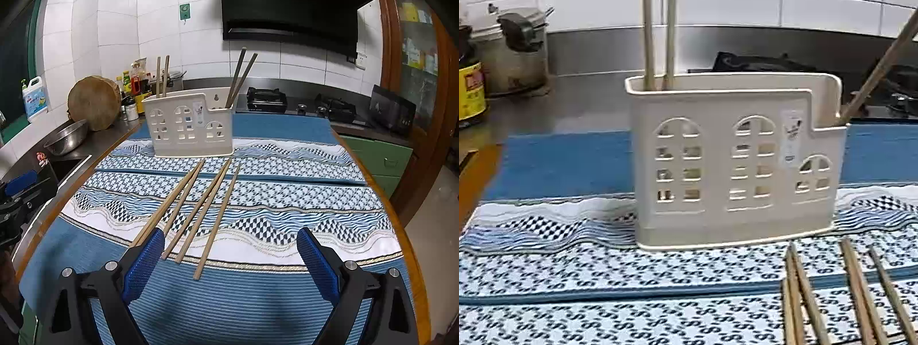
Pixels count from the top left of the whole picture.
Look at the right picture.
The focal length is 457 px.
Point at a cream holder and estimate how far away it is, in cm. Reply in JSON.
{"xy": [734, 165], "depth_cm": 37.3}
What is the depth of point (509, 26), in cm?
81.1
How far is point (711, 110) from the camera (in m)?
0.35
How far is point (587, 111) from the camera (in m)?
0.84
